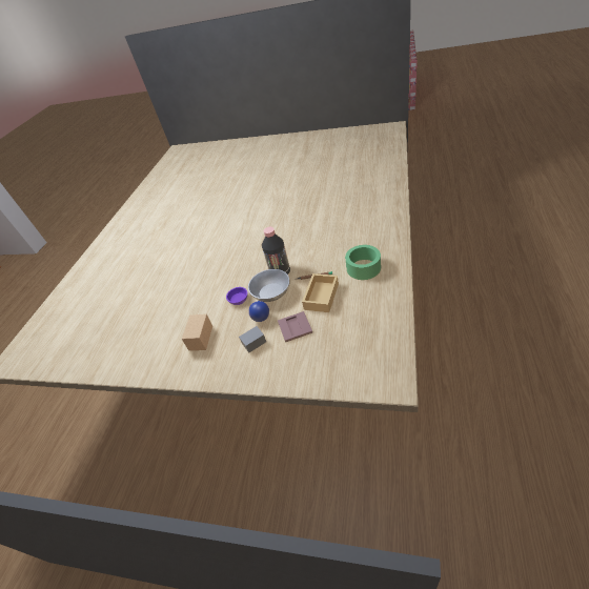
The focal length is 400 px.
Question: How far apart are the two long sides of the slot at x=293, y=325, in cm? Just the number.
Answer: 3

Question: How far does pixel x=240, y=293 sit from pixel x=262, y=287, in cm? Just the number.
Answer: 7

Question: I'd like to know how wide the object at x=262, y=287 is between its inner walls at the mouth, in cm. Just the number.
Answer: 12

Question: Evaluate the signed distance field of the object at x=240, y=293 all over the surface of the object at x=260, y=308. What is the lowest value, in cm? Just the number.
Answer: 5

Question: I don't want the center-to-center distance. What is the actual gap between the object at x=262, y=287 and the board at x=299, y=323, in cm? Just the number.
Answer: 6

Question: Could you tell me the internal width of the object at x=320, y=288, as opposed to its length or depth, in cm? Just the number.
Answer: 6

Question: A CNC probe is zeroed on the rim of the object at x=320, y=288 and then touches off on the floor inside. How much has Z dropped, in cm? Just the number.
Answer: 3

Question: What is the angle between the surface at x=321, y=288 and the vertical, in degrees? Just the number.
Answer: 90

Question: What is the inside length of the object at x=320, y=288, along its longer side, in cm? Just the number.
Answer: 10

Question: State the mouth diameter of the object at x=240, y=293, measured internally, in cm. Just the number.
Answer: 6

